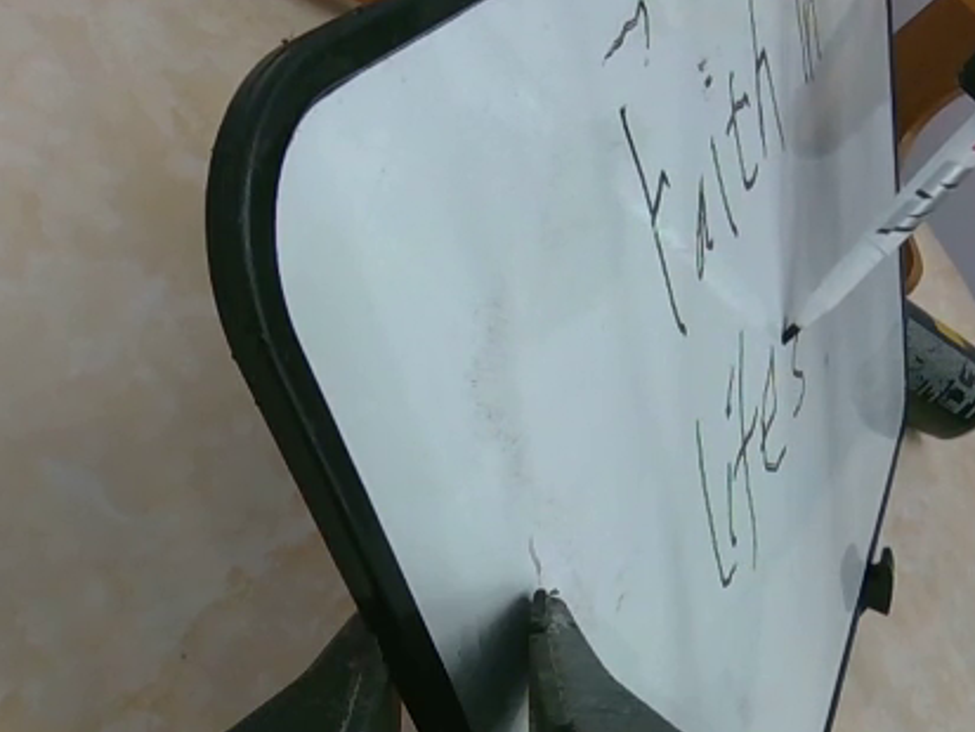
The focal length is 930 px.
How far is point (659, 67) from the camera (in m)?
0.18
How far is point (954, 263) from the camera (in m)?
0.80
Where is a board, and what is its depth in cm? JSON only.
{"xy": [492, 291], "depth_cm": 13.0}
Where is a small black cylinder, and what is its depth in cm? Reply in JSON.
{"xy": [947, 374], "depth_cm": 51.5}
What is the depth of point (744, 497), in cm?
24.2
